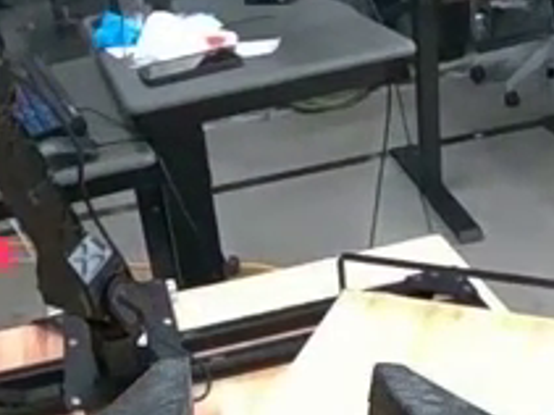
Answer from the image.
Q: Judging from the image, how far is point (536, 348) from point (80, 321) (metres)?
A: 0.457
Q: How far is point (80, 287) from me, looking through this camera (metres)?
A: 0.766
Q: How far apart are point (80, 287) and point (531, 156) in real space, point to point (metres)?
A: 2.876
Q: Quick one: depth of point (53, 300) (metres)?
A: 0.779
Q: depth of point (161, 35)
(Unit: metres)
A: 1.426
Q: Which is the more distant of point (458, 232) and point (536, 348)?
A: point (458, 232)
